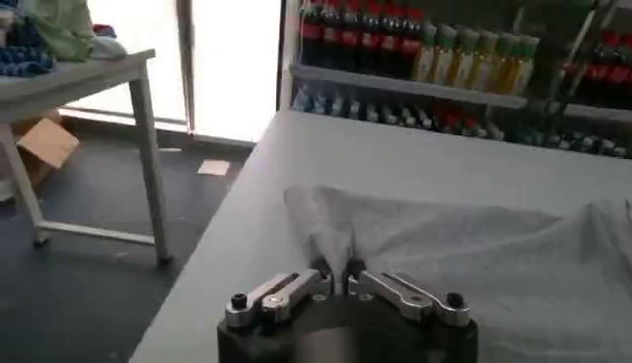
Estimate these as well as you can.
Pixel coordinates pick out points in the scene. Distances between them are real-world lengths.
Measured point to point, the point at (496, 126) and the point at (106, 214) are 1.75 m apart.
Measured from the camera, the point at (123, 236) is 1.22 m away.
Depth-wise, of the point at (405, 70) and the point at (323, 250), the nearer is the point at (323, 250).
Of the point at (106, 214) and the point at (213, 196), the one in front from the camera's view is the point at (106, 214).
From the lens, the point at (218, 134) is about 2.13 m away.
The point at (323, 250) lies at a distance from the point at (213, 196) of about 1.57 m.
